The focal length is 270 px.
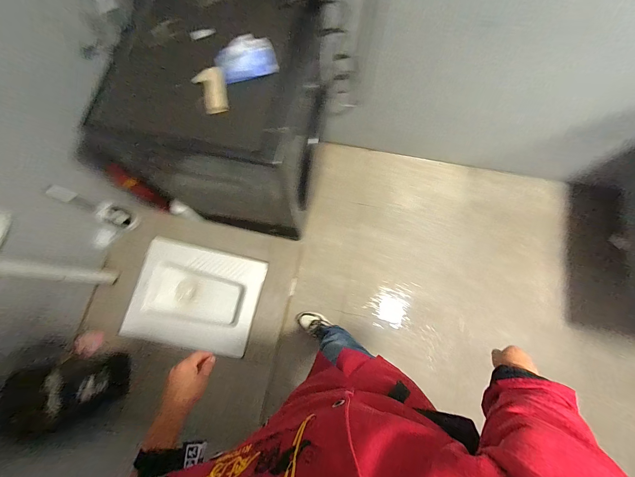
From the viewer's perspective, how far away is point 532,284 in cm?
146.1

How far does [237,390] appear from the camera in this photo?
1163 millimetres

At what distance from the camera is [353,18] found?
0.865 metres

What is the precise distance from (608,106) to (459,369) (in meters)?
1.447

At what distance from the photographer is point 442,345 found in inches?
54.40

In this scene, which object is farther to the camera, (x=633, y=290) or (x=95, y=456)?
(x=633, y=290)

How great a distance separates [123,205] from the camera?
49.17 inches

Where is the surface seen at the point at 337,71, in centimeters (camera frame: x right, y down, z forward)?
(8.2, -67.0, 109.5)

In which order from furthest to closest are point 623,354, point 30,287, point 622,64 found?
1. point 623,354
2. point 622,64
3. point 30,287

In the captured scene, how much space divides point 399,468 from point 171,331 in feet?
4.476

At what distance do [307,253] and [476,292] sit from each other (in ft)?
3.095

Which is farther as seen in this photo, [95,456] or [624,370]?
[624,370]

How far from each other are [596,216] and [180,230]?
220.8cm

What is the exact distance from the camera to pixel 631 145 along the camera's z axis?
1.264 meters

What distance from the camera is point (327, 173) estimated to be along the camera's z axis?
1563 mm

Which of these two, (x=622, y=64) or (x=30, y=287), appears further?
(x=622, y=64)

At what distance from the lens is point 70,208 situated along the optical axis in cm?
108.2

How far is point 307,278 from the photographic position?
4.779 ft

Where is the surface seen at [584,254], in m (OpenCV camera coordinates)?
(1.477, 0.089, 1.508)

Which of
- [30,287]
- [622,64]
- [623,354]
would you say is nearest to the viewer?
[30,287]

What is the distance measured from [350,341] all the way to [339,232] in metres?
0.746

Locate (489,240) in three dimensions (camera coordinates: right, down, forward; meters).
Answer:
(0.934, 0.009, 1.484)

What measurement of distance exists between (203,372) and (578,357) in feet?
6.236
